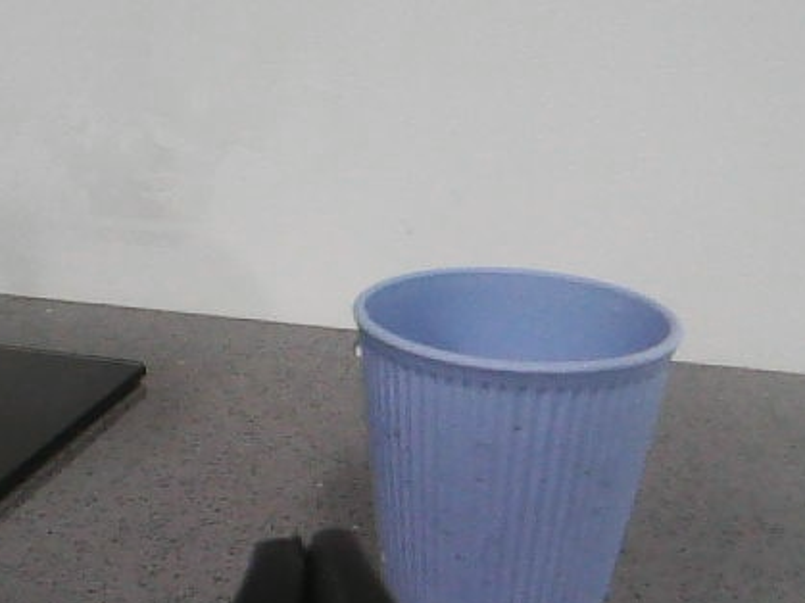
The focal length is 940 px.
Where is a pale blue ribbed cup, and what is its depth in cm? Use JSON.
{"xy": [513, 379], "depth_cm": 20.8}
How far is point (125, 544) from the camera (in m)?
0.337
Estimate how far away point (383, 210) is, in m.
0.530
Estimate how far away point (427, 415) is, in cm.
22.0
